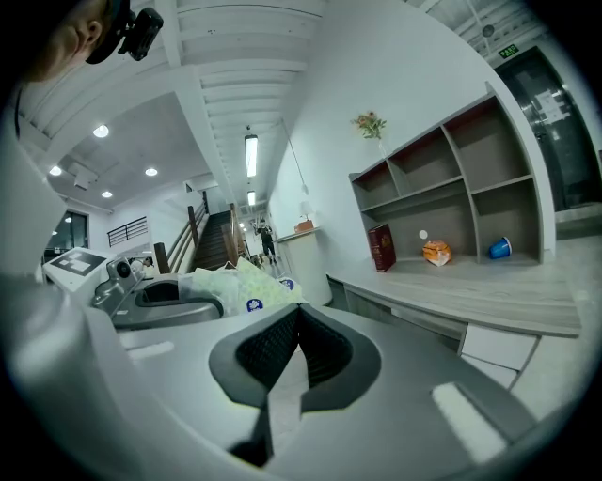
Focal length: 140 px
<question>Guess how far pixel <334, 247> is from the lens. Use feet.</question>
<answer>5.4 feet</answer>
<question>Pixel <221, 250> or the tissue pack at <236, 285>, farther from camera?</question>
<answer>pixel <221, 250></answer>
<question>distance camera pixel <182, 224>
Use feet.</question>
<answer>10.9 feet</answer>
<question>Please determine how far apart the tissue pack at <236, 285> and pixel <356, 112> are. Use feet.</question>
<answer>4.0 feet</answer>
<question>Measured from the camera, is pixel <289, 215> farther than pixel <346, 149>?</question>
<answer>yes</answer>
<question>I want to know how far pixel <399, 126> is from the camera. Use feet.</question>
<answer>1.9 feet</answer>
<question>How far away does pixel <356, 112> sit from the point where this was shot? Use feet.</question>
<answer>2.5 feet</answer>
